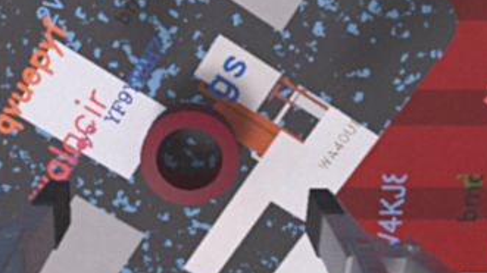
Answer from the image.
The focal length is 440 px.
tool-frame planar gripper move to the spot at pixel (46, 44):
left 7.1 cm, up 5.6 cm
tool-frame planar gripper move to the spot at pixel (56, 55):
left 6.6 cm, up 5.1 cm
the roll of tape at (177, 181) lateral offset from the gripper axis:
left 0.7 cm
